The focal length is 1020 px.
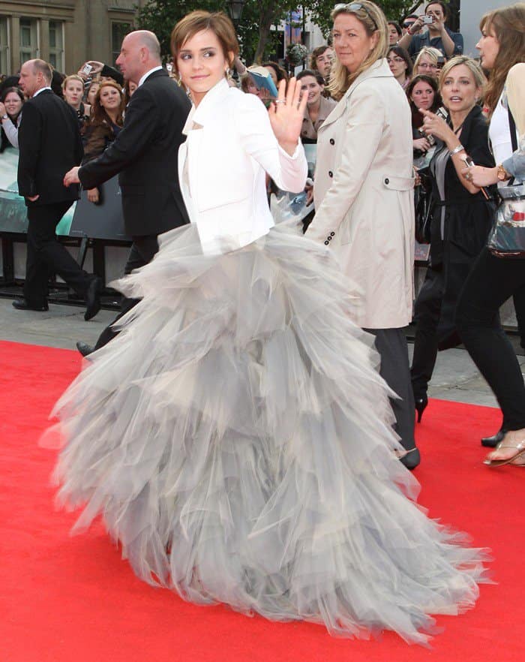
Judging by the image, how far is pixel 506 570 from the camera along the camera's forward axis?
12.3 feet

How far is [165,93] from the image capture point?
650cm

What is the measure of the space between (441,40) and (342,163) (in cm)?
660

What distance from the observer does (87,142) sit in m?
9.80

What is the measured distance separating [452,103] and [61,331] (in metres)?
4.36

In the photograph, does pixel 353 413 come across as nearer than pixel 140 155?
Yes

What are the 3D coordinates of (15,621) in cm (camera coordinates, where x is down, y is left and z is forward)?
(93, 79, 326)

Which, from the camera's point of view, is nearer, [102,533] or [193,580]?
[193,580]

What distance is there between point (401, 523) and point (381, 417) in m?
0.37

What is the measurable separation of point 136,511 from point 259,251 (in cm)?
98

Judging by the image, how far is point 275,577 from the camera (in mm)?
3295

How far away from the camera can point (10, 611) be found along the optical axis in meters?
3.33

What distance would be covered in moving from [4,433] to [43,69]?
4.68m

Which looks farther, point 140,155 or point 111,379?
point 140,155

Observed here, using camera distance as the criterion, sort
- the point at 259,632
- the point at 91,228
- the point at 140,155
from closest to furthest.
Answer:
the point at 259,632, the point at 140,155, the point at 91,228

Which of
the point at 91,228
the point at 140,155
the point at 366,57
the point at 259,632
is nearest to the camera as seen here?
the point at 259,632

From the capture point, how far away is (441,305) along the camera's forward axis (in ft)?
18.7

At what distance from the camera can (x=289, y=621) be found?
3.24 m

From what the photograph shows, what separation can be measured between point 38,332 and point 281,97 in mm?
5671

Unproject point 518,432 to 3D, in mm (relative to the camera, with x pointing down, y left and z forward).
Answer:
(504, -1269, 5059)

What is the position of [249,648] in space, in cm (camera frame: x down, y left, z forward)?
(96, 4, 308)

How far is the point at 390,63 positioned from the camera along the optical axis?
9.21 metres

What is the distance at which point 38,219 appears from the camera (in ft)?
30.0
